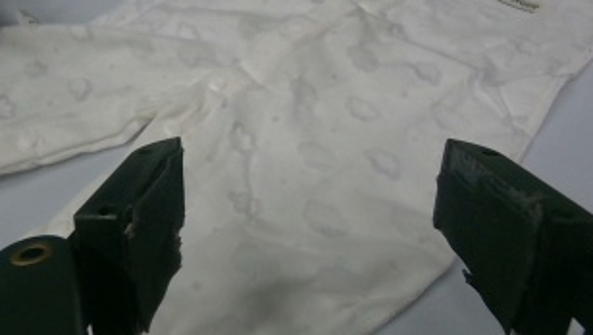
the leg cloth at [285, 205] depth (from camera): 189 mm
the spot at pixel [166, 35] depth (from camera): 274 mm
the spot at pixel [359, 156] depth (from camera): 203 mm
the spot at pixel [220, 85] depth (from camera): 234 mm
the spot at pixel [104, 110] depth (from camera): 231 mm
the spot at pixel [129, 233] depth (from camera): 68 mm
